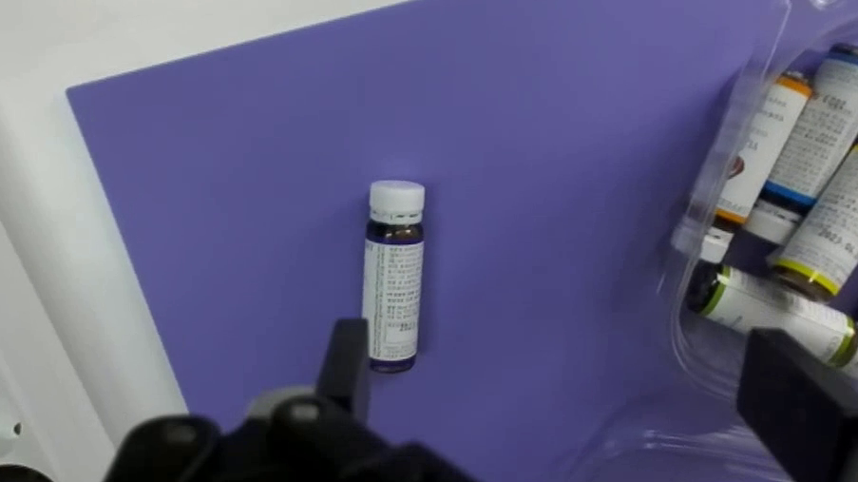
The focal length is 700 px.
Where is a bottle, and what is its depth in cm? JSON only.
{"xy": [398, 196], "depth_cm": 27.4}
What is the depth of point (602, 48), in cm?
27.6
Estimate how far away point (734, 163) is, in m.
0.26
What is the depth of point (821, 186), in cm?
26.1
